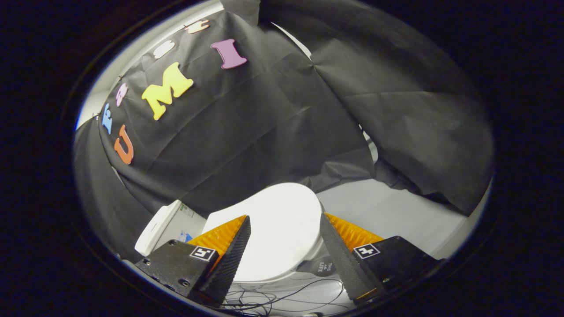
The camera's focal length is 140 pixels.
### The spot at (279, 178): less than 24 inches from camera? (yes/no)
No

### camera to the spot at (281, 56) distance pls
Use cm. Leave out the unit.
60.9

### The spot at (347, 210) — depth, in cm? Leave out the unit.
70.8

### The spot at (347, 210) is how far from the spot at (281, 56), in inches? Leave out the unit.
43.5

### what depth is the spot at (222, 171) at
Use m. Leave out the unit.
0.948

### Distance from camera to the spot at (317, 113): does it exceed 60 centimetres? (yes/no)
Yes

